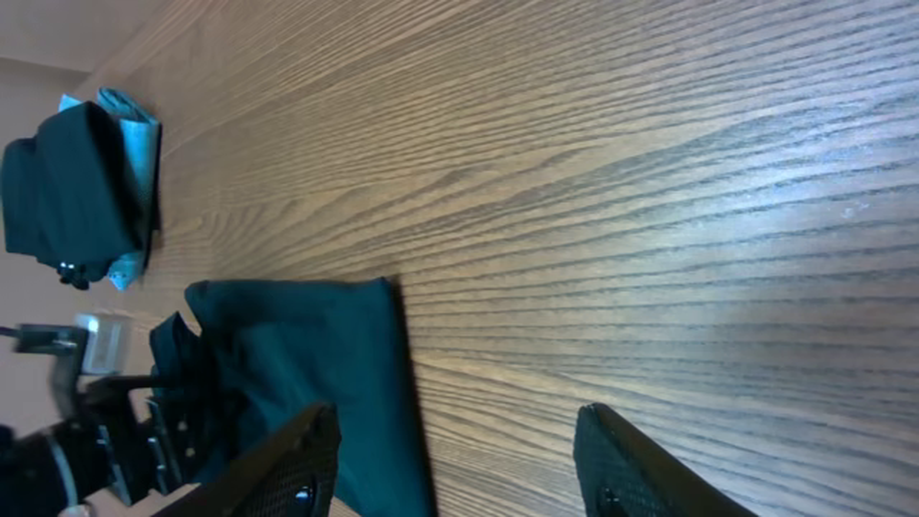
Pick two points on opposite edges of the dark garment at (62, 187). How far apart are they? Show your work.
Physical size ≈ 18.6 cm
Opposite edges: (46, 120), (82, 270)
Size in the image = sqrt((82 - 46)^2 + (270 - 120)^2) = 154 px
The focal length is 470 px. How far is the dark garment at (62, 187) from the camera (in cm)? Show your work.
Distance = focal length * physical size / size in the image = 470 * 18.6 / 154 = 56.8 cm
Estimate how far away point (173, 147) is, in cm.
55.4
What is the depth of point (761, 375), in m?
0.197
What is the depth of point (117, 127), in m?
0.547
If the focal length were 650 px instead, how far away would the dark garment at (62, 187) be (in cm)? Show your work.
Distance = focal length * physical size / size in the image = 650 * 18.6 / 154 = 78.5 cm
